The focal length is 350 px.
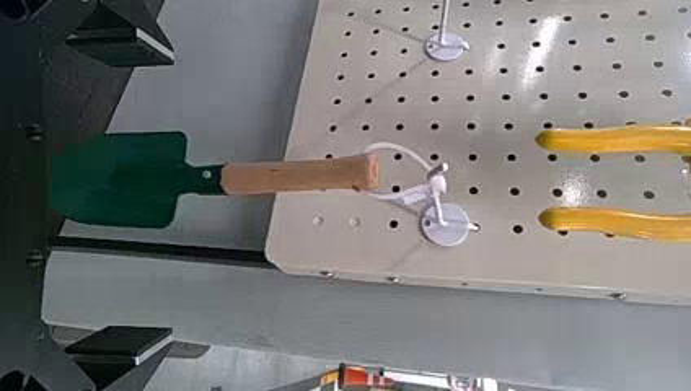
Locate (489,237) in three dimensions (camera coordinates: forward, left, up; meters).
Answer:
(0.247, -0.100, -0.028)

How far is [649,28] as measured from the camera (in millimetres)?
295

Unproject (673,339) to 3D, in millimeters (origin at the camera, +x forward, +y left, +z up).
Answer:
(234, -218, -95)

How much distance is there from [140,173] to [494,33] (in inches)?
12.38

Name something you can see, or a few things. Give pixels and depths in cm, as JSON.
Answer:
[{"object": "white hook", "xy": [437, 209], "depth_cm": 23.0}, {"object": "pegboard", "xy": [538, 82], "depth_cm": 29.2}, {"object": "wooden handle", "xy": [292, 175], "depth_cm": 19.2}]

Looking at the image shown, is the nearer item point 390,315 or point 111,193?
point 111,193

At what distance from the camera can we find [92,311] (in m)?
0.324

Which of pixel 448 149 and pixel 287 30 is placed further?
pixel 287 30

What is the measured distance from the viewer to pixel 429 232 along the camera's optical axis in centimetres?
25.3

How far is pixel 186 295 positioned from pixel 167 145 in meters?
0.154

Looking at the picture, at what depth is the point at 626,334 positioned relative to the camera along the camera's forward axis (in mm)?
239

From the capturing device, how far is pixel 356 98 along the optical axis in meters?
0.319

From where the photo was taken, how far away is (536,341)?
0.248 metres

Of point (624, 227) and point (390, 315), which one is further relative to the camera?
point (390, 315)

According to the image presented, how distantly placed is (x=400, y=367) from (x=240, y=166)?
0.600 ft

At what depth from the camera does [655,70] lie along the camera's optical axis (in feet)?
0.911

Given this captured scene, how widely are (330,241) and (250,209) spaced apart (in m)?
0.109

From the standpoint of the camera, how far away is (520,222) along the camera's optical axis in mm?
248
